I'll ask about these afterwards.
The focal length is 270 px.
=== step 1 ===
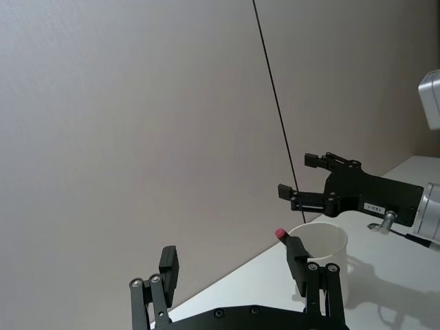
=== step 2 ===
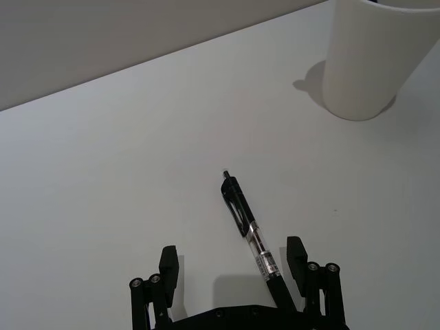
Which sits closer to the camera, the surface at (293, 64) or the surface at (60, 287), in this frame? The surface at (60, 287).
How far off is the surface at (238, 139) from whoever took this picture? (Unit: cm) 25.3 centimetres.
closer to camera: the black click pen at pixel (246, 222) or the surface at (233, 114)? The black click pen at pixel (246, 222).
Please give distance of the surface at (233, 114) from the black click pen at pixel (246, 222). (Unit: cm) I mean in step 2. 11.3 centimetres.
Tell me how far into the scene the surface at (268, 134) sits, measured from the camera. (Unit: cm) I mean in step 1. 54.7 centimetres.
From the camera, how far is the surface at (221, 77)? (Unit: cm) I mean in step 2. 29.9 centimetres.
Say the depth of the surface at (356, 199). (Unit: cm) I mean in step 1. 29.8 centimetres.
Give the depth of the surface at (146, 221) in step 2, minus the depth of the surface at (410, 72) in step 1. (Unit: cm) -50.2 centimetres.
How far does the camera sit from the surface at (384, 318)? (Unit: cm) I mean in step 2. 18.2 centimetres.
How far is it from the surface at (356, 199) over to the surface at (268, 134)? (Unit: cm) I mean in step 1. 27.2 centimetres.
